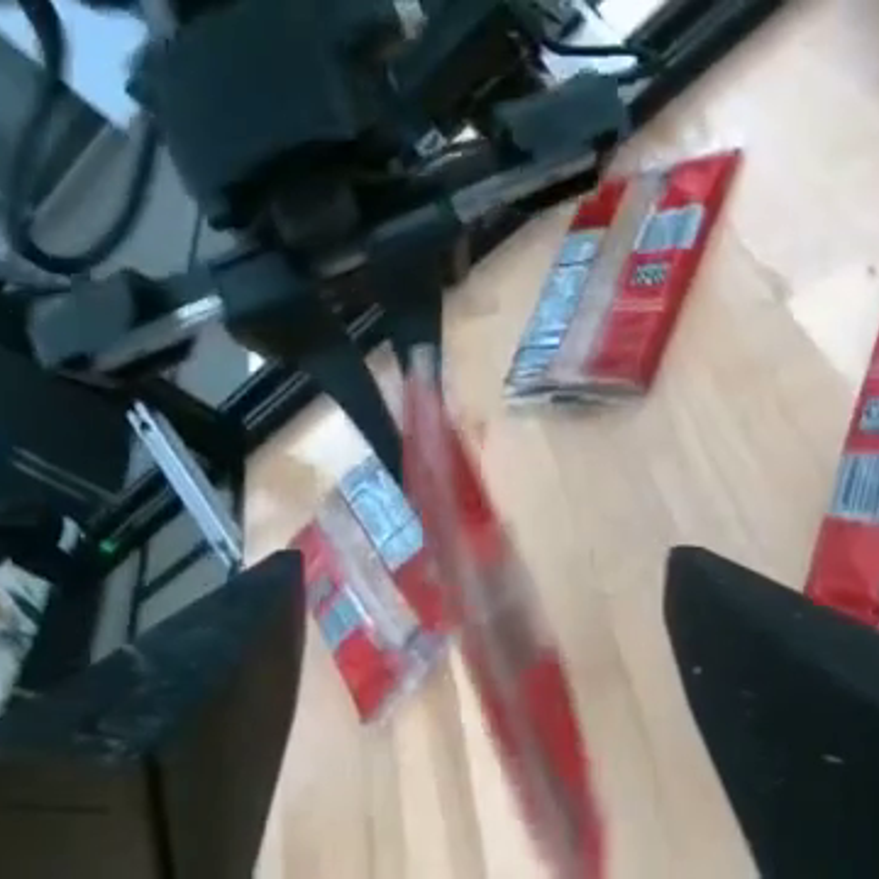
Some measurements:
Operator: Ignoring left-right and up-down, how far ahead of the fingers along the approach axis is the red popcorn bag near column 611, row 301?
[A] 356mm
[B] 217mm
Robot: A
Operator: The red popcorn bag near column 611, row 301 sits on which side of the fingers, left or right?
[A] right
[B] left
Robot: A
